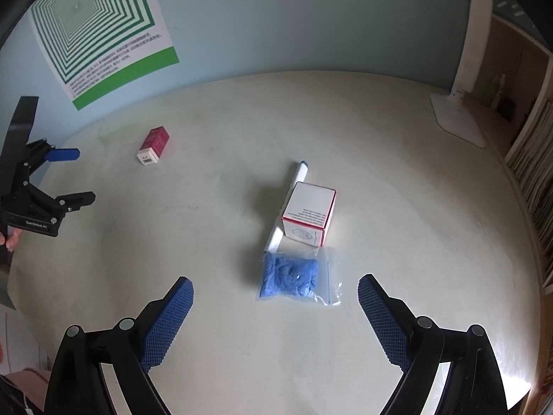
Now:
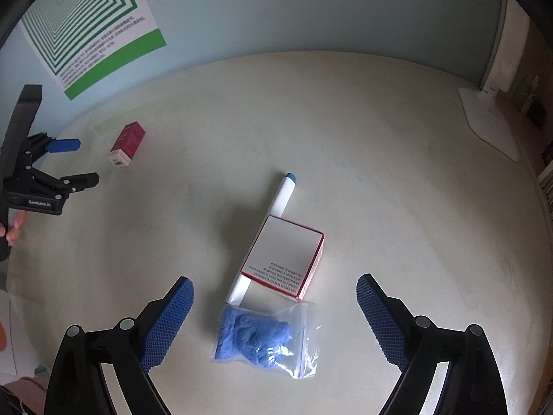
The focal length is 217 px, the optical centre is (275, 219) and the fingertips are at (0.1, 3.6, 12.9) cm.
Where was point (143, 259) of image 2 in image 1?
[183, 234]
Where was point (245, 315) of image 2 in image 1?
[282, 257]
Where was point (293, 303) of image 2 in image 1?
[317, 247]
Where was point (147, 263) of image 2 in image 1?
[188, 236]
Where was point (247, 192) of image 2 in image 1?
[270, 176]
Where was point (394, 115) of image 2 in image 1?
[376, 119]
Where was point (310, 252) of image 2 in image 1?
[328, 201]
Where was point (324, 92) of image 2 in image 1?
[319, 104]
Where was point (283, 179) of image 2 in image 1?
[298, 165]
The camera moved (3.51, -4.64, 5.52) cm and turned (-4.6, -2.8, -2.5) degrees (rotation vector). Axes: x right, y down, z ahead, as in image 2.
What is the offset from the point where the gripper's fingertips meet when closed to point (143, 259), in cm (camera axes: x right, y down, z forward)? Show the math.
In image 1: (183, 234)
Lens distortion: too large to triangulate
Depth by eye: about 18.0 cm
Right of the camera: about -12.8 cm
Down from the camera: about 3.8 cm
Offset = (right, down, depth) - fingertips = (-12.8, 3.8, 18.0) - (0.1, 3.6, 12.9) = (-12.9, 0.2, 5.1) cm
Between the fingers? no
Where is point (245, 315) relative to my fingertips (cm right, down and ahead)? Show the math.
In image 1: (282, 257)
Lens distortion: too large to triangulate
Depth by eye: about 13.5 cm
Right of the camera: about -2.0 cm
Down from the camera: about 6.5 cm
Offset = (right, down, depth) - fingertips = (-2.0, 6.5, 13.5) - (0.1, 3.6, 12.9) = (-2.1, 2.9, 0.6) cm
Between the fingers? no
